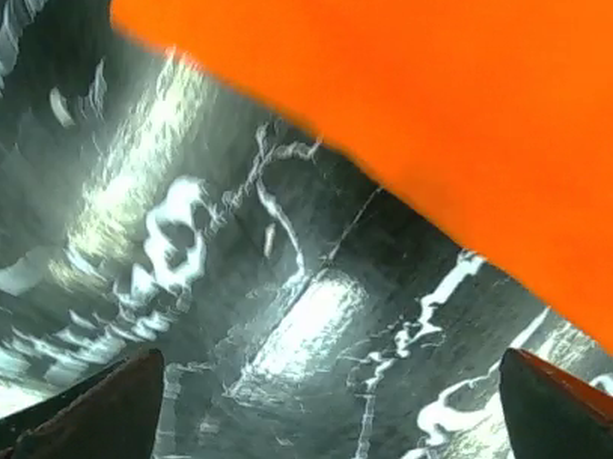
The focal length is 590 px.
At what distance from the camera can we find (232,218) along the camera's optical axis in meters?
0.226

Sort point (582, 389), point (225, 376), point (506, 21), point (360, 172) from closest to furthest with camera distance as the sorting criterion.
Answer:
point (582, 389) → point (506, 21) → point (360, 172) → point (225, 376)

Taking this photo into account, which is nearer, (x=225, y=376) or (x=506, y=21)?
(x=506, y=21)

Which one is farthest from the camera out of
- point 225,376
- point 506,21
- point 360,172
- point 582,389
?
point 225,376

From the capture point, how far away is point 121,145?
22.6 centimetres

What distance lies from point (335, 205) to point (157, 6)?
0.286 ft

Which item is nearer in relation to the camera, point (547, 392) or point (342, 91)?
point (547, 392)

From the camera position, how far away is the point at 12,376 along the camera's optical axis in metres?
0.254

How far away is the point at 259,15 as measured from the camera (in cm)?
19.0

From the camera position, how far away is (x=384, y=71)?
0.187 meters

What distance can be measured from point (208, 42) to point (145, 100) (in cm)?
4.0

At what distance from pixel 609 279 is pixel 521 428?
84mm

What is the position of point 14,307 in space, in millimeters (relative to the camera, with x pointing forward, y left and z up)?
(247, 121, -33)

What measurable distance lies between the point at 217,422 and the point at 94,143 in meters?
0.121

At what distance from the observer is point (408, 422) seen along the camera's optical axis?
232mm

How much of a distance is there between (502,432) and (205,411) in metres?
0.122

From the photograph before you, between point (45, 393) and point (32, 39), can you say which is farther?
point (45, 393)

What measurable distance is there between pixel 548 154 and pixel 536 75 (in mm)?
24

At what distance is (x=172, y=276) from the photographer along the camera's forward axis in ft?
0.767

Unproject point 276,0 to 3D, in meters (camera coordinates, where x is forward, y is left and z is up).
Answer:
(0.188, 0.009, 0.070)

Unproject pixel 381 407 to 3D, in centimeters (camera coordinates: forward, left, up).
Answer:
(23.2, -3.0, -7.2)

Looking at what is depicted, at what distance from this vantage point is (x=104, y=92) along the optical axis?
0.223 metres

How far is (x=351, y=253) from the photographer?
0.727 feet
